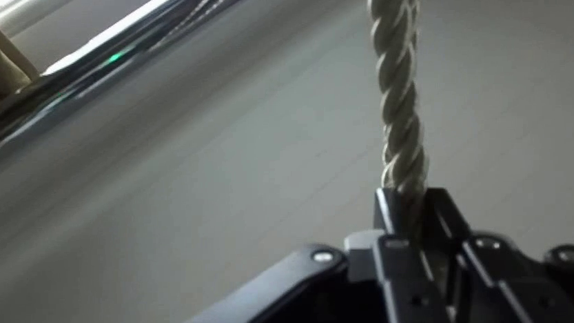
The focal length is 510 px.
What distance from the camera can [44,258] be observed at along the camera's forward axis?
127.2 centimetres

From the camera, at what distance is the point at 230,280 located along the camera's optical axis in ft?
3.71

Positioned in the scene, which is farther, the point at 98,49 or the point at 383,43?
the point at 98,49

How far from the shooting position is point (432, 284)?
99 mm

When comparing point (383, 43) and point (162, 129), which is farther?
point (162, 129)

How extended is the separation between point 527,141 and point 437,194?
1.06 metres

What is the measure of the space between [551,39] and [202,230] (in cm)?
96.1

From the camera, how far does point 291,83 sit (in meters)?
1.34

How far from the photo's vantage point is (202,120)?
4.428 feet

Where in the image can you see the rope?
(397, 59)

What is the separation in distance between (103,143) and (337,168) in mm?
618

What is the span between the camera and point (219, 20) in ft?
0.84

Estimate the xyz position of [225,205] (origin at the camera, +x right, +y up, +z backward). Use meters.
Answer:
(-0.145, -0.105, -1.221)

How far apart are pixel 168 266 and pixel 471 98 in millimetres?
810

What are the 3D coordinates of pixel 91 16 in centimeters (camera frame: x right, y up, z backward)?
(-40.4, 30.0, -107.1)

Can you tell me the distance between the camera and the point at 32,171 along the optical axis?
4.231 feet

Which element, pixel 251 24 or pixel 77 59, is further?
pixel 251 24

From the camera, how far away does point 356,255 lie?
12.6cm
